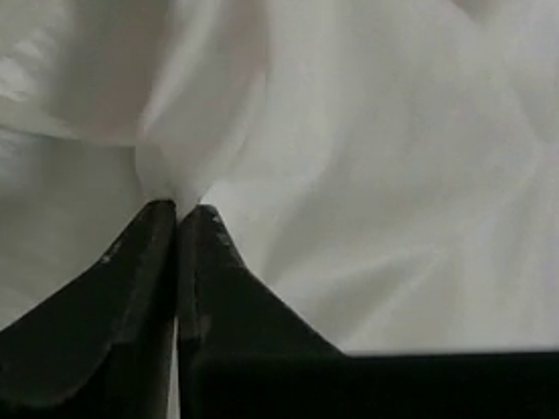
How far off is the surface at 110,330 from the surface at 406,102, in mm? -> about 124 mm
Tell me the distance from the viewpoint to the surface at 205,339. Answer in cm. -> about 8.4 cm
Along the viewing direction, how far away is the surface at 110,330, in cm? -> about 8.6 cm
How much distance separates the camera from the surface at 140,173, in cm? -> about 16.4 cm
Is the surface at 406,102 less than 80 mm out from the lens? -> no
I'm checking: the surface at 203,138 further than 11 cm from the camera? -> yes
